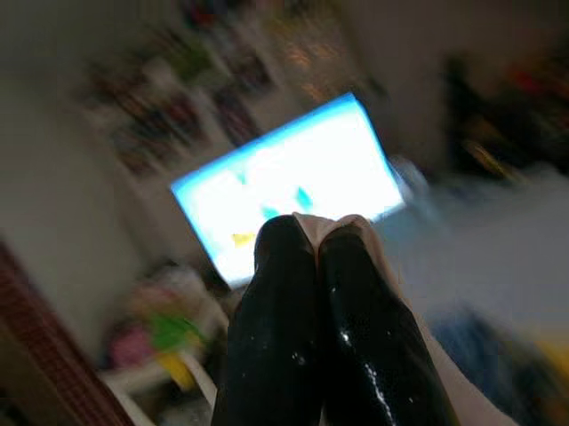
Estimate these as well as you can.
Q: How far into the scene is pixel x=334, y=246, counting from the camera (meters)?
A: 0.080
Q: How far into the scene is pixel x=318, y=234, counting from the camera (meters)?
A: 0.092
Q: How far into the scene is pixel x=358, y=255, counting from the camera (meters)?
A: 0.075
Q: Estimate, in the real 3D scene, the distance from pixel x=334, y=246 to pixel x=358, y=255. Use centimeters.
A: 0.6
